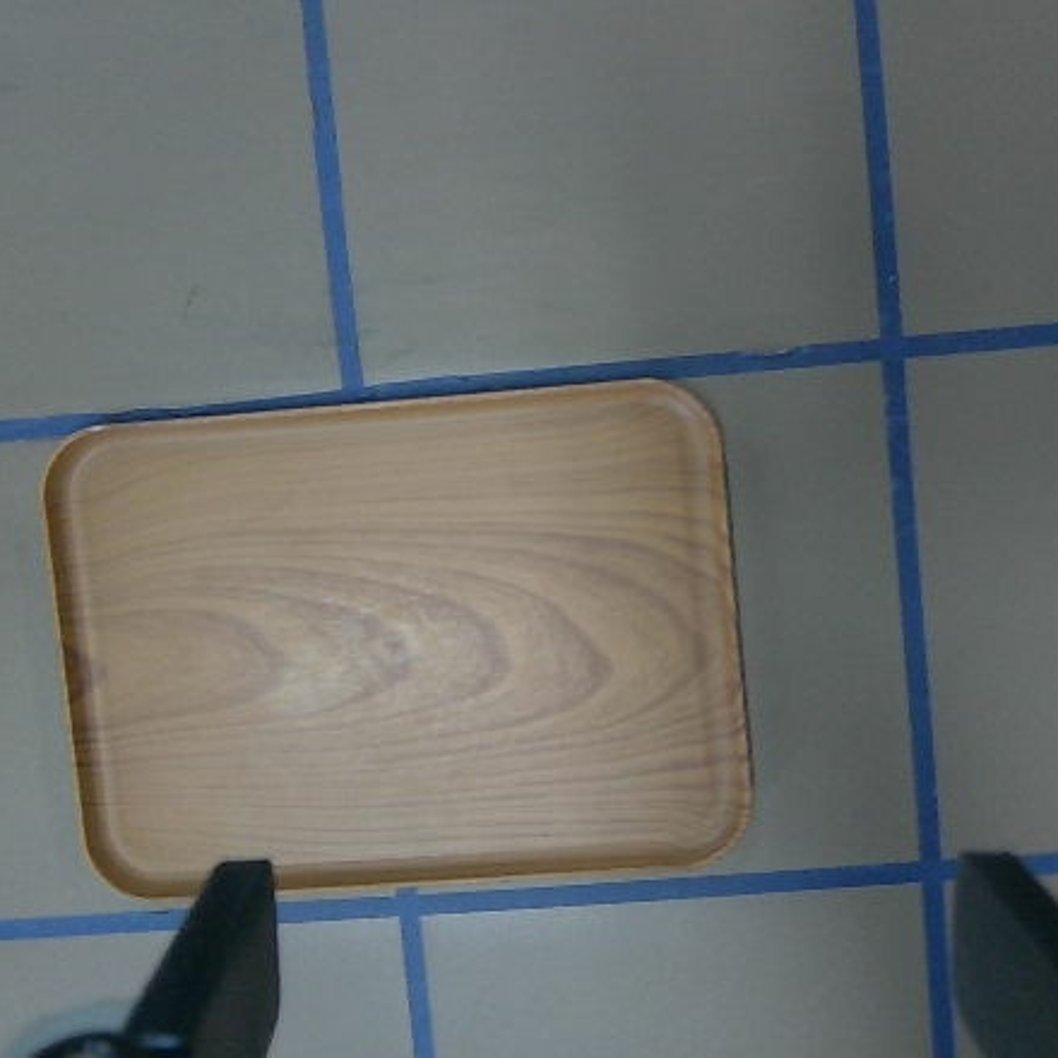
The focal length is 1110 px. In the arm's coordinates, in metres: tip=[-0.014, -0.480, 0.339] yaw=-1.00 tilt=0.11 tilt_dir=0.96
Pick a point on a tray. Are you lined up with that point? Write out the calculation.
Tray: pixel (409, 638)
Where the gripper would land: (586, 599)
Error right in the picture ~ -0.082 m
Error up in the picture ~ -0.016 m
Picture right, in the arm's axes = (cos(yaw), sin(yaw)) = (cos(-1.00), sin(-1.00)) = (0.540, -0.841)
Picture up, in the arm's axes = (-sin(yaw), cos(yaw)) = (0.841, 0.540)
Move = error right * picture right + error up * picture up = -0.082 * (0.540, -0.841) + (-0.016) * (0.841, 0.540) = (-0.058, 0.060) m
New position = tip + move = (-0.014, -0.480) + (-0.058, 0.060) = (-0.072, -0.420) m
Length of the move = sqrt((-0.058)**2 + 0.060**2) = 0.083 m
Lined up (within 0.02 m)? 0.083 >= 0.02, so no
